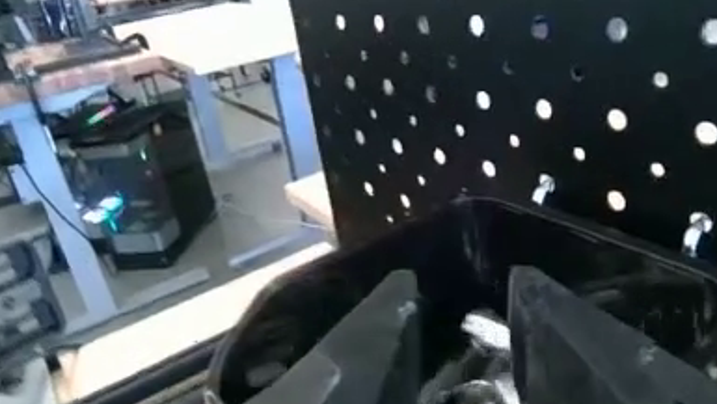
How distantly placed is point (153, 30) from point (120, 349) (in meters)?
2.009

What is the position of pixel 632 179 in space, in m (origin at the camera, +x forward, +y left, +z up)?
(0.168, -0.079, 0.006)

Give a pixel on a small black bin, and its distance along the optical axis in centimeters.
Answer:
(593, 269), 17.0 centimeters

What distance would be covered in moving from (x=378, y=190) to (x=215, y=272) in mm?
2000

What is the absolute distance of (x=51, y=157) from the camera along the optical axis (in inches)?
71.66

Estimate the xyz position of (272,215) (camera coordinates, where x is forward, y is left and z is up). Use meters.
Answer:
(2.566, 0.352, -0.054)

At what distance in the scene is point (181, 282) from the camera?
2.178 metres

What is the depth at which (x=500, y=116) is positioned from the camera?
0.654 feet

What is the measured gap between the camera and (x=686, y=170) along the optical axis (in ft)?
0.503

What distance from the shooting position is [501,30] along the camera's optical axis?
0.185 meters

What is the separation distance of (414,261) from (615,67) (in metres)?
0.084

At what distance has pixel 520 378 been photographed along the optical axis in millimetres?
97

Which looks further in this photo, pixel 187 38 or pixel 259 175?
pixel 259 175

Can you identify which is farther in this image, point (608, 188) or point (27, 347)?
point (27, 347)

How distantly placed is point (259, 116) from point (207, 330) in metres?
3.096

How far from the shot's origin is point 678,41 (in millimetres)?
143

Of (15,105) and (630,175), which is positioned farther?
(15,105)

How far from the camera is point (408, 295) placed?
0.092 metres
